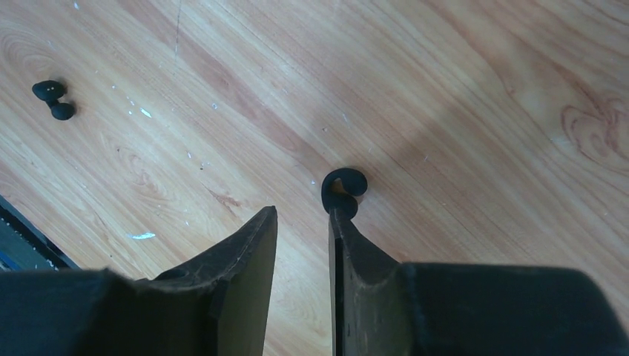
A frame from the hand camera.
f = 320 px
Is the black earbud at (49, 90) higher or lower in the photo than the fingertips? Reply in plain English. In the photo, the black earbud at (49, 90) appears higher than the fingertips.
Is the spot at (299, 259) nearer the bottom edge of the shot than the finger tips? Yep.
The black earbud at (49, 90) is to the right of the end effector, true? nope
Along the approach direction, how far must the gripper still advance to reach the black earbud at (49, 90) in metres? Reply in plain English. 0.093 meters from the fingertips.
